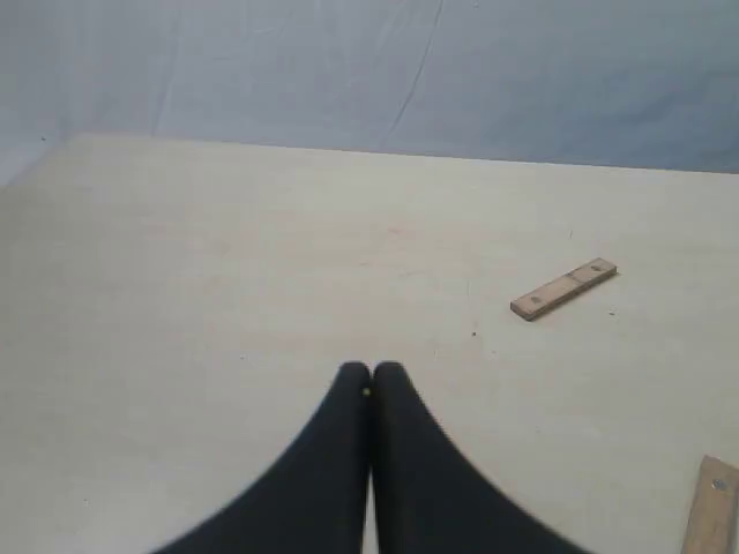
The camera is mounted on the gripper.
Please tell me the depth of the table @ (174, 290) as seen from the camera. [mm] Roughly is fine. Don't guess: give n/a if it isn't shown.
About 421 mm from the camera.
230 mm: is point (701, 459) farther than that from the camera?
Yep
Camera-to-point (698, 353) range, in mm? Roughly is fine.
365 mm, roughly.
